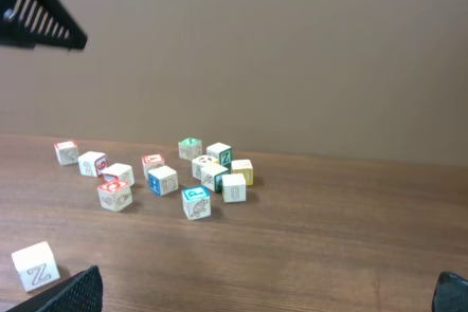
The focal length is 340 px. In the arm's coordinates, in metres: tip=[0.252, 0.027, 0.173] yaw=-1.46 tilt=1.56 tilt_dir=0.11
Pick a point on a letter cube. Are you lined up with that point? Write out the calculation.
Letter cube: pixel (163, 184)
Spot straight below the gripper: below the picture
Offset right in the picture ≈ -0.144 m
Offset up in the picture ≈ 0.350 m
Picture right, in the arm's axes = (cos(yaw), sin(yaw)) = (cos(-1.46), sin(-1.46)) = (0.111, -0.994)
Picture up, in the arm's axes = (-sin(yaw), cos(yaw)) = (0.994, 0.111)
Move = offset right * picture right + offset up * picture up = -0.144 * (0.111, -0.994) + 0.350 * (0.994, 0.111) = (0.332, 0.182) m
Target = tip + move = (0.252, 0.027) + (0.332, 0.182) = (0.584, 0.209) m
Distance to move = sqrt(0.332^2 + 0.182^2) = 0.379 m
Lined up (within 0.02 m)? 0.379 >= 0.02, so no
